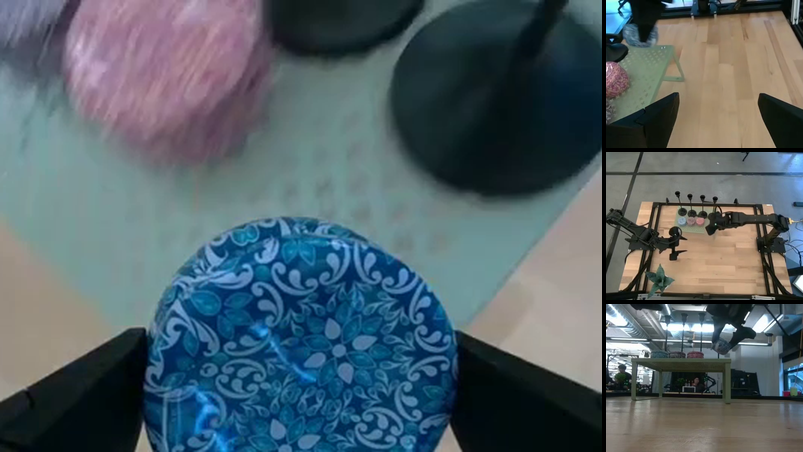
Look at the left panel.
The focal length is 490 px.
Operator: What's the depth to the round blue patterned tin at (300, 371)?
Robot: 8.8 centimeters
